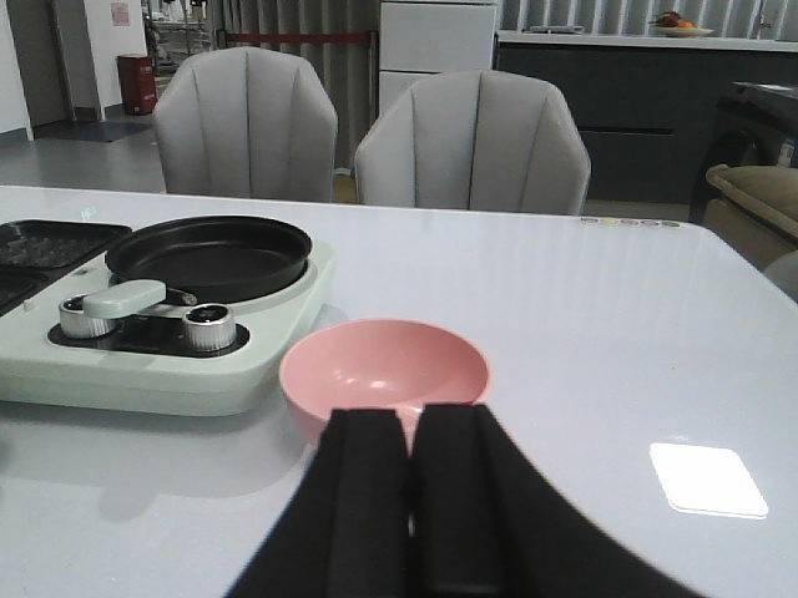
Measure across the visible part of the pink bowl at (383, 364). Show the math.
Actual size ≈ 12.9 cm
Edges: (282, 386), (489, 372)
Size in the image = √((489 - 282)² + (386 - 372)²) = 207 px
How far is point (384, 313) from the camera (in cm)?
58.7
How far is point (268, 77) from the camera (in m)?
1.75
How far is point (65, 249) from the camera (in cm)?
57.3
